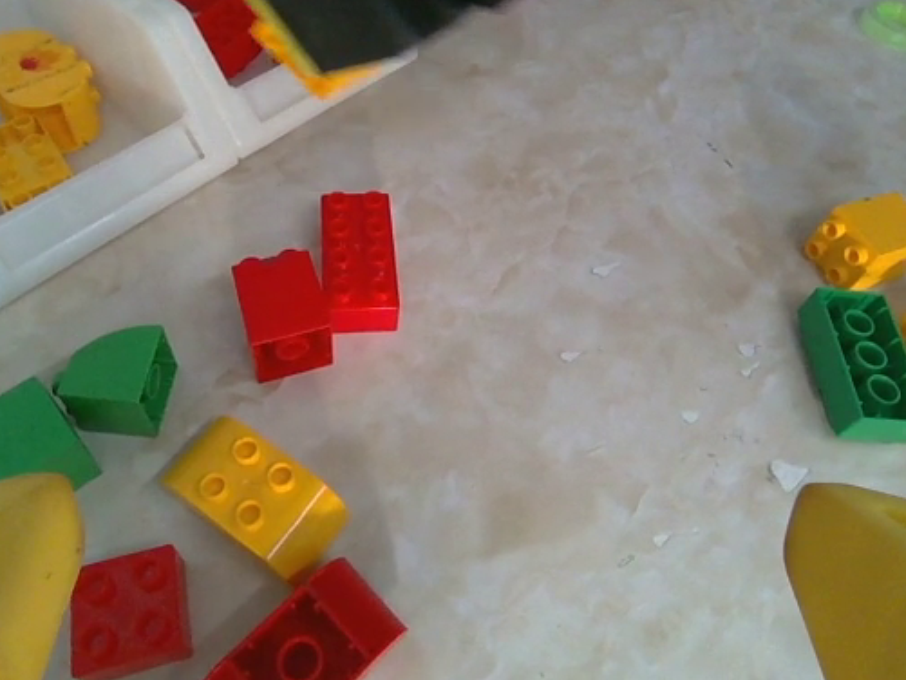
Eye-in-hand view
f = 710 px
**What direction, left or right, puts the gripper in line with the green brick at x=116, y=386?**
left

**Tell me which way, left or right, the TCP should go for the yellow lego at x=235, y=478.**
left

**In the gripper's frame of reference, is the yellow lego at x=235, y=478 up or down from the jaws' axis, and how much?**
down: 10.4cm

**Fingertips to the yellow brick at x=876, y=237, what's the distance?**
about 31.0cm

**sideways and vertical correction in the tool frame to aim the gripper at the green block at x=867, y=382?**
right: 17.7cm, down: 10.0cm

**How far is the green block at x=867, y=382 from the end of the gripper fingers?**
about 26.3cm

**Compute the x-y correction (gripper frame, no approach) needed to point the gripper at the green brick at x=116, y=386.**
left: 11.1cm, down: 7.8cm

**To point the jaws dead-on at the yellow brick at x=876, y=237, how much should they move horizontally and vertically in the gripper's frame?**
right: 20.3cm, down: 6.2cm

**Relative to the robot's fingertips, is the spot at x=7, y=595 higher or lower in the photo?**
lower

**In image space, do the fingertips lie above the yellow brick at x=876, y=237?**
no

